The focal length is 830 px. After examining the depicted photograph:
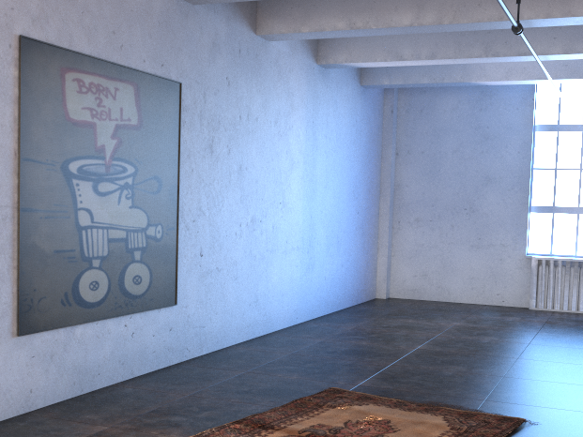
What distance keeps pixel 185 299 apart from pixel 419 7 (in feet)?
12.6

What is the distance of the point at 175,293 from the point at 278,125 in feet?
10.0

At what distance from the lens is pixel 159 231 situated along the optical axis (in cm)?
761

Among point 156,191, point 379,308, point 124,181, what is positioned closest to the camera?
point 124,181

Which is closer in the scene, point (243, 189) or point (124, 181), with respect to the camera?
point (124, 181)

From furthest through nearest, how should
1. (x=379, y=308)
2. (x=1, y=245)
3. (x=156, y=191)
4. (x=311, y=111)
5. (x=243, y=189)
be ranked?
(x=379, y=308) → (x=311, y=111) → (x=243, y=189) → (x=156, y=191) → (x=1, y=245)

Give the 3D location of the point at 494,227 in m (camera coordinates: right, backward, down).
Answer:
(3.37, -13.96, 0.15)

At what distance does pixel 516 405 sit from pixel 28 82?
4529mm

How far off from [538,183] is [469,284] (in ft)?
6.57

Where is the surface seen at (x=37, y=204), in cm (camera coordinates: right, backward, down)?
(-185, -601, -10)

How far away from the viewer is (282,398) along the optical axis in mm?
6708

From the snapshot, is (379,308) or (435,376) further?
(379,308)

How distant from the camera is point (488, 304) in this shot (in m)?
14.0

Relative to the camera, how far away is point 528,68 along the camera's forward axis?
12208 mm

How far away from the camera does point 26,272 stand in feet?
19.4

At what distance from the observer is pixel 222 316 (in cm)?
890

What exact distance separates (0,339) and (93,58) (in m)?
2.33

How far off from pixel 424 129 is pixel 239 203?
6.05 metres

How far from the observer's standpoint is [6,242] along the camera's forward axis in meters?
5.73

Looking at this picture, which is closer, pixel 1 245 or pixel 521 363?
pixel 1 245

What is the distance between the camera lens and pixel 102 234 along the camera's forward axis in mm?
6781

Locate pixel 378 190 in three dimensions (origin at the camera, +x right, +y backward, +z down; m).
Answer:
(1.49, -14.35, -0.47)

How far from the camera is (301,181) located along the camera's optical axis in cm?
1095
